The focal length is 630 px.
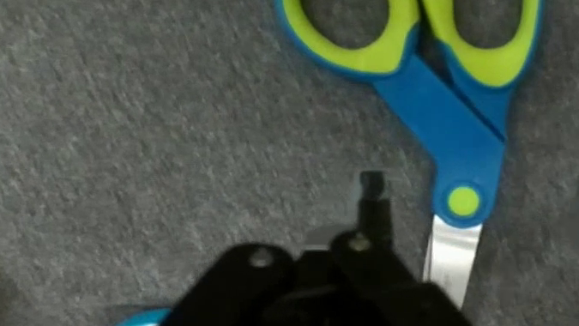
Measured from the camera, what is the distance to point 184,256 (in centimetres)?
23.1

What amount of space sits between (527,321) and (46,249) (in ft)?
0.566

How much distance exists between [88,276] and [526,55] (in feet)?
0.557

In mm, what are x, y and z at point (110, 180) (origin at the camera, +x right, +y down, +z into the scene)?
(-61, 6, 229)

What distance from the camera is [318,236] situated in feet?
0.700

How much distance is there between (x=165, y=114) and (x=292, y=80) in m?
0.045

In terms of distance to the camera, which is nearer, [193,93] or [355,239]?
[355,239]

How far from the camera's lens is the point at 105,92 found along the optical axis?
22.1 centimetres

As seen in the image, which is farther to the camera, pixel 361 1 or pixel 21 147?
pixel 21 147

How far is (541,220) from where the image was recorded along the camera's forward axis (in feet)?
0.678

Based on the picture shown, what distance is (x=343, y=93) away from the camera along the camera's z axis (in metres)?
0.208

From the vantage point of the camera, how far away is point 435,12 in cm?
18.9

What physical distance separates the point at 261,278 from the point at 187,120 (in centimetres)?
11.5

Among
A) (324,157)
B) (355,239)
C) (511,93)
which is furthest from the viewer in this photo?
(324,157)

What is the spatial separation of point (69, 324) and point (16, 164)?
6.2 cm

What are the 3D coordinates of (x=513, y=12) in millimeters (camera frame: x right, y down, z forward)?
(71, -48, 192)

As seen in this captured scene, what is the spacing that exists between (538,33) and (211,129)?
0.365ft

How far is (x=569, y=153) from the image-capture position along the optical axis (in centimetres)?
19.9

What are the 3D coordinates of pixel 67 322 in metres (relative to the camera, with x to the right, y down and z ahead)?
(-0.080, 0.058, 0.245)

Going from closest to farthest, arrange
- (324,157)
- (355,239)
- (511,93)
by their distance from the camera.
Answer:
(355,239) < (511,93) < (324,157)

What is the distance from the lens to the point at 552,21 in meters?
0.191

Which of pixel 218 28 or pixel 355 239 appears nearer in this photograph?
pixel 355 239

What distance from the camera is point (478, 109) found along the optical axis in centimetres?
19.4
